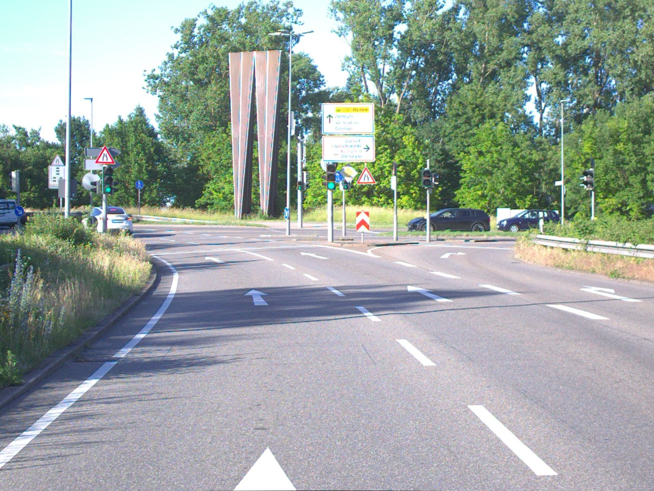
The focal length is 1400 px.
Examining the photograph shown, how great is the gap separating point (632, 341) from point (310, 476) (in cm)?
906

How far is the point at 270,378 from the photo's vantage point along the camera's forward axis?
13.0 m

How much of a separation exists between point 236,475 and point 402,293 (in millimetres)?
17784

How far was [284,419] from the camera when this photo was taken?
10.4 metres

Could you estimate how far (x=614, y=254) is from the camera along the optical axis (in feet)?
111

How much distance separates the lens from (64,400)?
456 inches

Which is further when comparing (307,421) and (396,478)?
(307,421)

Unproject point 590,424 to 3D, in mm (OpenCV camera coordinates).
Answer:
(1901, 1285, 10148)

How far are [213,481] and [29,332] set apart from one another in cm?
631

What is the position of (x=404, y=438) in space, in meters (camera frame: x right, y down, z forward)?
(0.52, 1.29, 9.45)

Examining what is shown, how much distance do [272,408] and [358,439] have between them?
5.24 feet

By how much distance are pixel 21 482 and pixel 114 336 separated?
9.70 m

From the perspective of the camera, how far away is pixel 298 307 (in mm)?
22250

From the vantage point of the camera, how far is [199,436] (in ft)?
31.6

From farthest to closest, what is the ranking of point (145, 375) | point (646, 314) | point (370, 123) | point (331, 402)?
point (370, 123) > point (646, 314) > point (145, 375) > point (331, 402)

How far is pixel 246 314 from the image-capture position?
2113 cm

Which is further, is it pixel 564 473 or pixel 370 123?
pixel 370 123

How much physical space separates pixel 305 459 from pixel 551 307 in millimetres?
13526

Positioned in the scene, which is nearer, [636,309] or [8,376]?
[8,376]

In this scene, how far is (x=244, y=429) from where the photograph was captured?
9806 mm

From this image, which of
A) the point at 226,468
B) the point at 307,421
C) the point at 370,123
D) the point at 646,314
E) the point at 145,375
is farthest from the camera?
the point at 370,123

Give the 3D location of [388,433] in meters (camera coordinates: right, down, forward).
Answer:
(0.43, 1.29, 9.69)

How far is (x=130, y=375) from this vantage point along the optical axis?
1329 cm
